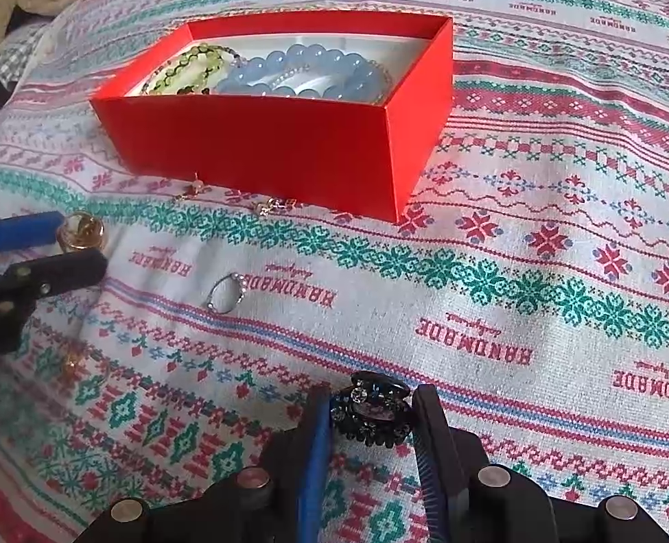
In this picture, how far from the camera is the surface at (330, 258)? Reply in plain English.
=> Roughly 6 in.
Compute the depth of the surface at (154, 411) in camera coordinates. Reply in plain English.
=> 6 in or so.
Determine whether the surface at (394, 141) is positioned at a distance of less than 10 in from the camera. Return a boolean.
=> true
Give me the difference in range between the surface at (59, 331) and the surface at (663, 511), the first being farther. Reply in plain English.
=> About 3 in.
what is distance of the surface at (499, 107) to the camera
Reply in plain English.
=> 8 in from the camera.
